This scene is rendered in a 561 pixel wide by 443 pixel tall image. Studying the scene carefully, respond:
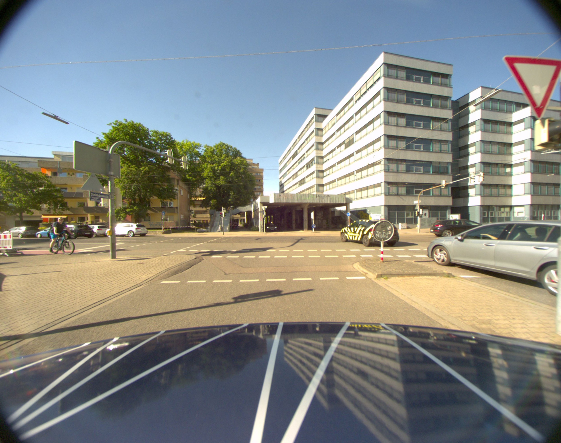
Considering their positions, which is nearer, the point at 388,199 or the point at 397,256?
the point at 397,256

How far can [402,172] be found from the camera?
105ft

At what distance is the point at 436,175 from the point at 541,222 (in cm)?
2105

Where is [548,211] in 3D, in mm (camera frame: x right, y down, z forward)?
(47631, -2184, 35148)

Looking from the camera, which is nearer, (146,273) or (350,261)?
(146,273)

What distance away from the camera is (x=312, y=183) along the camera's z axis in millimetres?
55290

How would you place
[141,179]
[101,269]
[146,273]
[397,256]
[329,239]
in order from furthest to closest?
[141,179] → [329,239] → [397,256] → [101,269] → [146,273]

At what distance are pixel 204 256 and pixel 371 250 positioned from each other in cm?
853

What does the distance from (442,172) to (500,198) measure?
12368 millimetres

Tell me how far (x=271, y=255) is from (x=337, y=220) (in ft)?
118

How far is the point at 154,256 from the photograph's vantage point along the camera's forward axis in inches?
392

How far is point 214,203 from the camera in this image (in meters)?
56.7

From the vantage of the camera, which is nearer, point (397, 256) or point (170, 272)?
point (170, 272)

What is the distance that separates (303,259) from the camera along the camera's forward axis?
329 inches

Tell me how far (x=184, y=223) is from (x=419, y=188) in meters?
45.0

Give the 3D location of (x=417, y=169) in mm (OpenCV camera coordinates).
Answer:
(23932, -9573, 34733)

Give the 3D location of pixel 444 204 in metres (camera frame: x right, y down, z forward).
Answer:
(28.16, -3.25, 34.00)

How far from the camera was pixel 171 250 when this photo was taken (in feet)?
38.4

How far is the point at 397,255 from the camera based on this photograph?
896 cm

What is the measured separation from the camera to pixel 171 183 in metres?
33.1

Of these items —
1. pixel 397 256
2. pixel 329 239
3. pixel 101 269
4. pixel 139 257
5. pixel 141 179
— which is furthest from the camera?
pixel 141 179

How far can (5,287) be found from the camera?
207 inches

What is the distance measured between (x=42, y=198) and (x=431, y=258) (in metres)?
45.1
